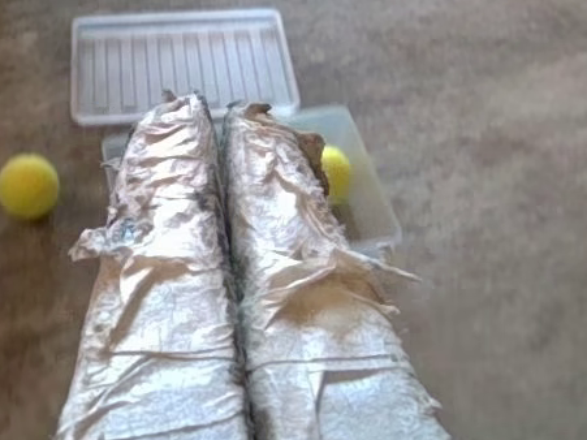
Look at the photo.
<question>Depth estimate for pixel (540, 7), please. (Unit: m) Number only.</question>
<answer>1.176</answer>
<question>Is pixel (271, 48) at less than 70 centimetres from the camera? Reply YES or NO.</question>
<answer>NO</answer>
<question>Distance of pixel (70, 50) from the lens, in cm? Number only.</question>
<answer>102.6</answer>
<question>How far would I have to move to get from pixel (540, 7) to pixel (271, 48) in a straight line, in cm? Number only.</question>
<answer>37.7</answer>
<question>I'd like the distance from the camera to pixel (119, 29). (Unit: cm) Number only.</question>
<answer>105.7</answer>
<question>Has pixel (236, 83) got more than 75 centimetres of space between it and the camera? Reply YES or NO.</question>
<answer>YES</answer>
